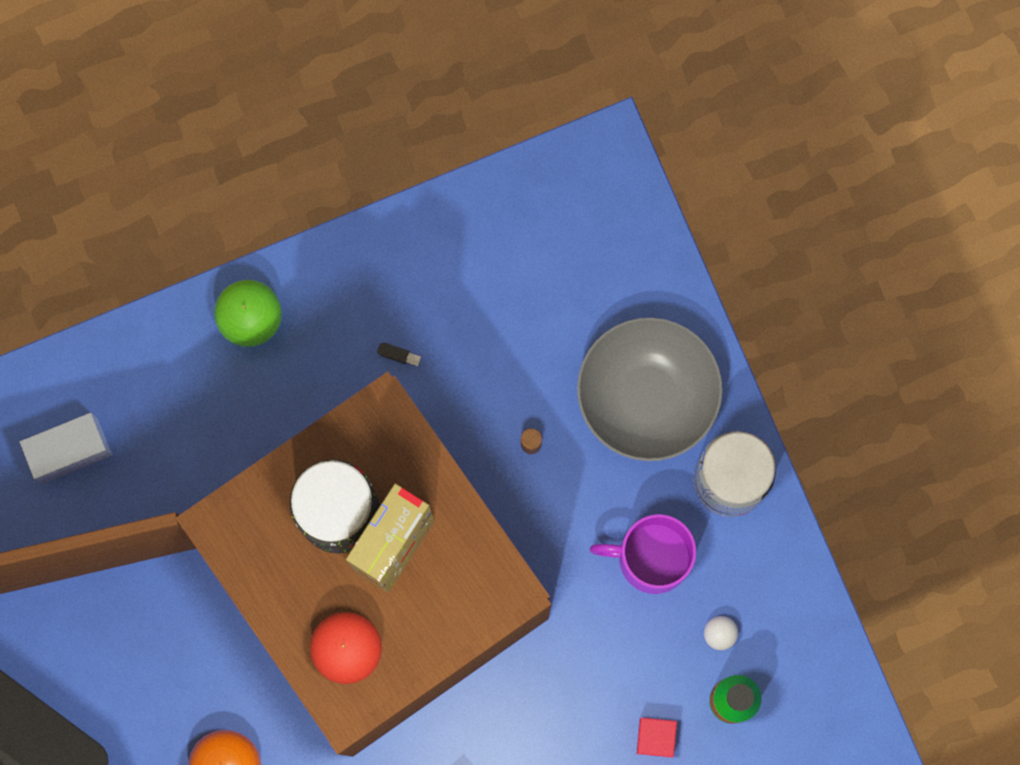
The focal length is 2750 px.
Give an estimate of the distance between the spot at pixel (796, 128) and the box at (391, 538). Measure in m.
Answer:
Approx. 1.65 meters
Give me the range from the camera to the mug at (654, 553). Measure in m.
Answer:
Approx. 3.25 meters
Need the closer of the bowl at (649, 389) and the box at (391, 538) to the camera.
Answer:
The box
